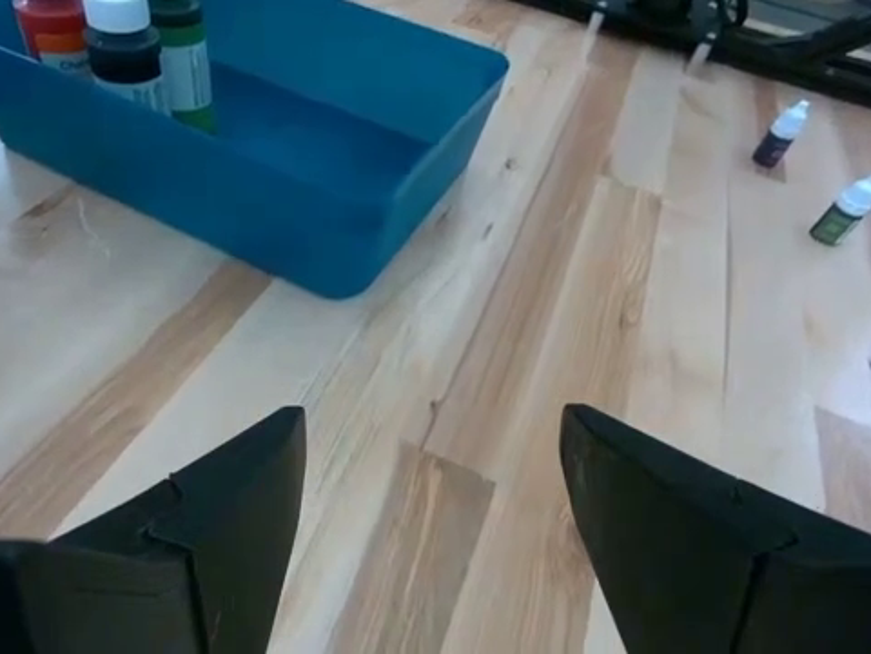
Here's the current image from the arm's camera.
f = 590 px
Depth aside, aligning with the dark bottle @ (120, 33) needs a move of 13.0 cm to the left and 9.2 cm up.
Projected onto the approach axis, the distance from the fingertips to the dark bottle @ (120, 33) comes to 19.6 cm.
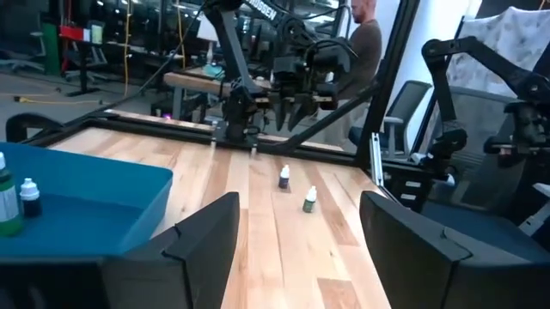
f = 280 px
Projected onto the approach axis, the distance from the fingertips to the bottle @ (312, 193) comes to 35.0 cm.
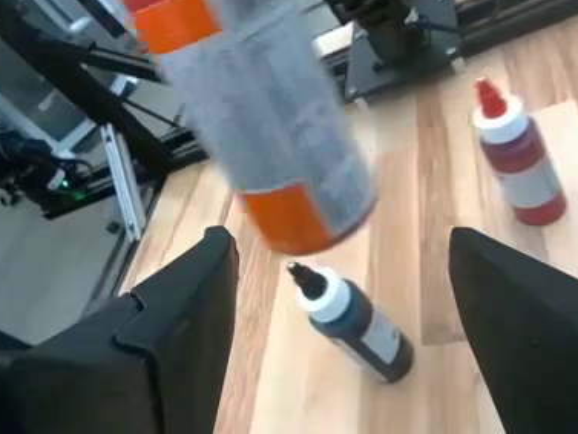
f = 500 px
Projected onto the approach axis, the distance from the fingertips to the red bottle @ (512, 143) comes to 17.6 cm.
